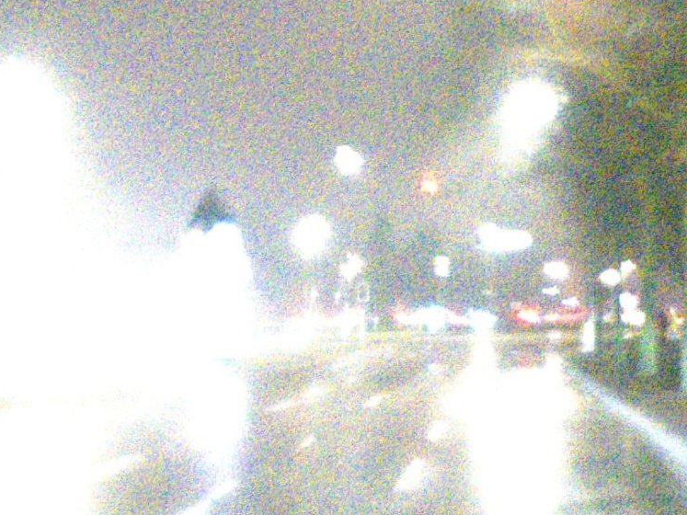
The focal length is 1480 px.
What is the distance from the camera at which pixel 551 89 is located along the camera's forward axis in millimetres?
36030

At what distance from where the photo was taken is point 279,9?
13410 millimetres

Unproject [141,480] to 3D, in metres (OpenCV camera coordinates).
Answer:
(-1.95, 2.07, 14.77)

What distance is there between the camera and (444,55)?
38.8 m

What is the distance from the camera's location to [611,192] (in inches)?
1859

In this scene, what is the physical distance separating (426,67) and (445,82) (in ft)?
1.94

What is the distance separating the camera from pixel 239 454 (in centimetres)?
1796

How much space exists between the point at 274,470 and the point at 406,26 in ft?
16.5

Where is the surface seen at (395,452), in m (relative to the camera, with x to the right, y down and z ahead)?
(0.62, 2.20, 17.61)

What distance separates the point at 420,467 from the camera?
52.4 feet

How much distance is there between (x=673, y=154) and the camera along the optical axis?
29.3 m

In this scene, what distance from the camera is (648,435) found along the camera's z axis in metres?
20.4

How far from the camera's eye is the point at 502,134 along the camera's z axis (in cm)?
4049

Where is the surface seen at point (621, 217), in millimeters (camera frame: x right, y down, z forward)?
(8874, -1244, 47121)

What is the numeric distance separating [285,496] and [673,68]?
1767cm

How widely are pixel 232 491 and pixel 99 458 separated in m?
3.95
